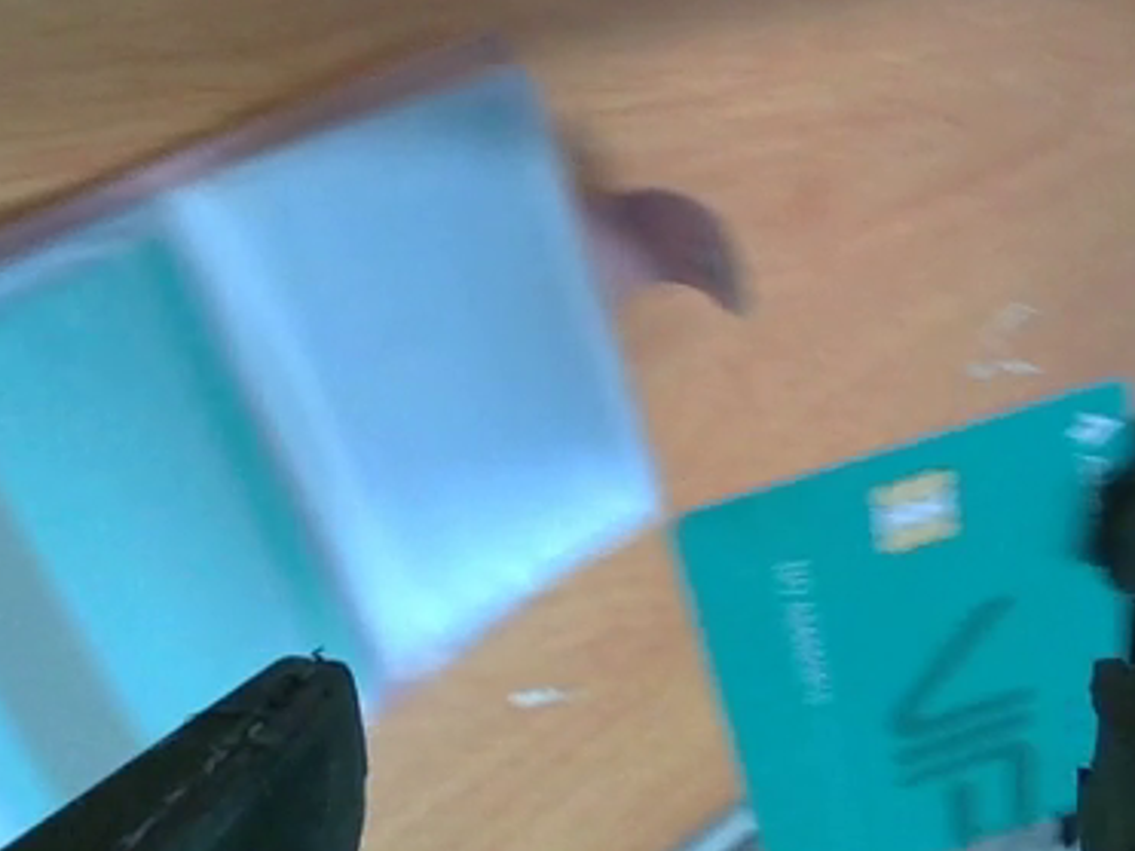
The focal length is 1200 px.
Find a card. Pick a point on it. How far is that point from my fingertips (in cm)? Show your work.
Where the fingertips would meet: at (720, 724), depth ≈ 9.5 cm
Card: at (910, 613), depth ≈ 14.4 cm
Forward = object depth - fingertip depth = 14.4 - 9.5 = 4.9 cm
Right of the fingertips ≈ 2.3 cm
Down from the fingertips ≈ 0.4 cm
Distance = √(forward² + right² + down²) = √(4.9² + 2.3² + 0.4²) = 5.4 cm
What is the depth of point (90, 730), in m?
0.168
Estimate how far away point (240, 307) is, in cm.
18.3
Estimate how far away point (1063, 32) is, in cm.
39.1
